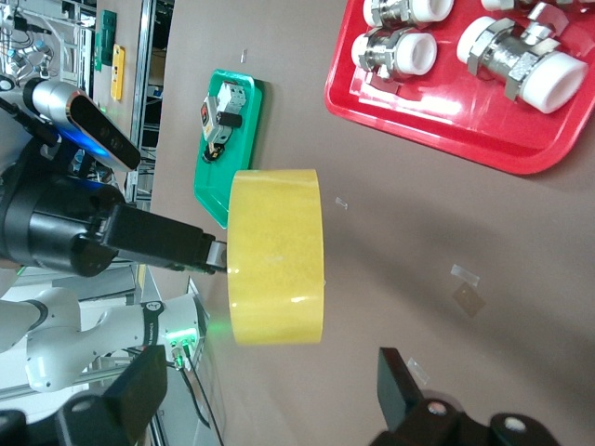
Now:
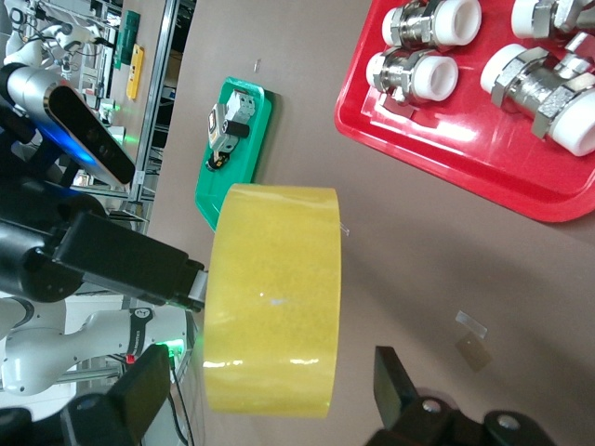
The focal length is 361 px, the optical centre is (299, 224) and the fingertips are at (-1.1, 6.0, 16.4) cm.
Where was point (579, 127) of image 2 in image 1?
[545, 87]
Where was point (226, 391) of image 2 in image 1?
[247, 327]
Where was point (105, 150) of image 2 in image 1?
[115, 143]
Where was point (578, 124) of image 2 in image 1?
[544, 84]
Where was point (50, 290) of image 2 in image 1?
[91, 266]
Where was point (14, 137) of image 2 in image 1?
[41, 141]
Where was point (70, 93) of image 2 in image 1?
[85, 100]
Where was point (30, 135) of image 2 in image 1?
[54, 139]
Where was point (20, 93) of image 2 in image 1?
[45, 104]
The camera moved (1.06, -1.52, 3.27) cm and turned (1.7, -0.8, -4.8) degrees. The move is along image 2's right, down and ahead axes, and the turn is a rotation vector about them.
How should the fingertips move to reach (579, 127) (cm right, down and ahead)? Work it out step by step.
In image 1: (545, 87)
Lens distortion: small
Corrected for the turn = (545, 87) rotated by (-1.7, 0.8, 4.8) degrees = (560, 119)
Parallax in x = 560 − 579 = -19 px
Pixels from centre = 560 − 299 = 261 px
Depth = (focal length × move right − pixels from centre × move ahead) ÷ parallax = (361 × 1.06 − 261 × 3.27) ÷ (-19) = (382.66 − 853.47) ÷ (-19) = -470.81 ÷ (-19) = 24.8 cm
Right of the camera ≈ 19.5 cm
Down from the camera ≈ -6.7 cm
From the fingertips = (right, down, depth) − fingertips = (19.5, -6.7, 24.8) − (-1.1, 6.0, 16.4) = (20.6, -12.7, 8.4) cm
Would closing now pinch that exact spot? no
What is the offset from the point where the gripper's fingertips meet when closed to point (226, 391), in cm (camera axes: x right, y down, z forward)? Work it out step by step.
In image 1: (247, 327)
Lens distortion: small
Corrected for the turn = (247, 327) rotated by (-1.7, 0.8, 4.8) degrees = (243, 334)
Parallax in y = 334 − 391 = -57 px
Pixels from centre = 334 − 224 = 110 px
Depth = (focal length × move down − pixels from centre × move ahead) ÷ parallax = (361 × (-1.52) − 110 × 3.27) ÷ (-57) = (-548.72 − 359.7) ÷ (-57) = -908.42 ÷ (-57) = 15.9 cm
Right of the camera = (x − centre x) × depth ÷ focal length = (226 − 299) × 15.9 ÷ 361 = -3.2 cm
Down from the camera = (y − centre y) × depth ÷ focal length = (391 − 224) × 15.9 ÷ 361 = 7.4 cm
From the fingertips = (right, down, depth) − fingertips = (-3.2, 7.4, 15.9) − (-1.1, 6.0, 16.4) = (-2.1, 1.4, -0.5) cm
Would closing now pinch that exact spot? maybe
